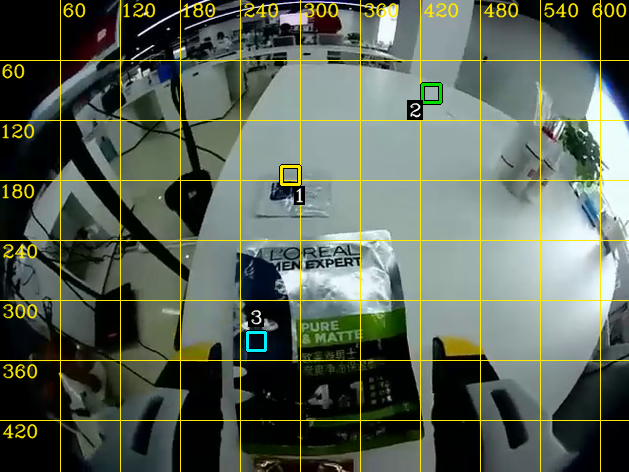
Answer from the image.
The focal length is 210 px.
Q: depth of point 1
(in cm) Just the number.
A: 18.1
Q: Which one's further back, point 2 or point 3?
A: point 2
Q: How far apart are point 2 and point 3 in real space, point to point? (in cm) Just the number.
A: 73.1
